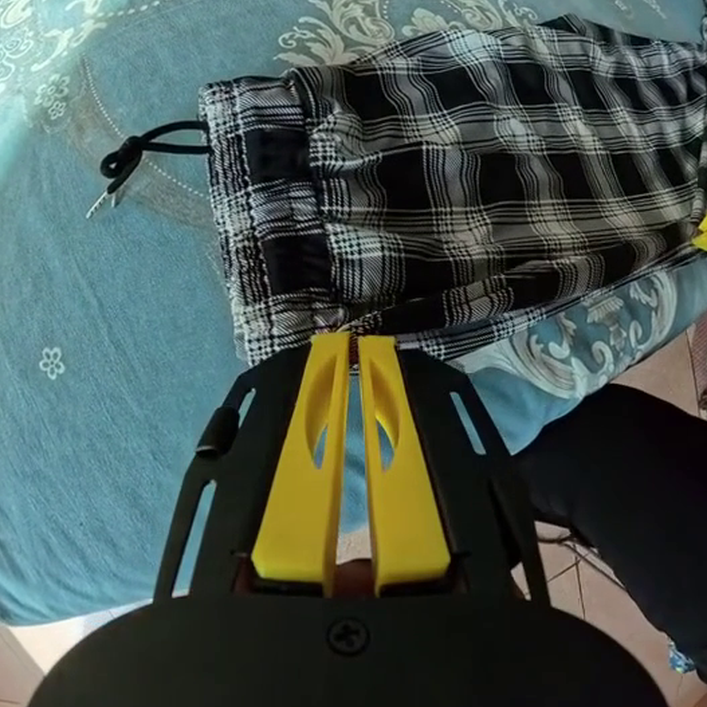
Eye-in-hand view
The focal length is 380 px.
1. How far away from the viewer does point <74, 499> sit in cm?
~22.4 centimeters
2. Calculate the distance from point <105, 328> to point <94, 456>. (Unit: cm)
~9.3 centimeters
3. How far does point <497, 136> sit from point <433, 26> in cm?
~13.2 centimeters
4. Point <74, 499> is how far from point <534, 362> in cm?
~35.8 centimeters
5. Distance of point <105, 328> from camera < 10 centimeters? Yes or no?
no
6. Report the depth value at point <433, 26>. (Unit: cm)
~26.2 centimeters
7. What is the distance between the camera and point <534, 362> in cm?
~25.9 centimeters
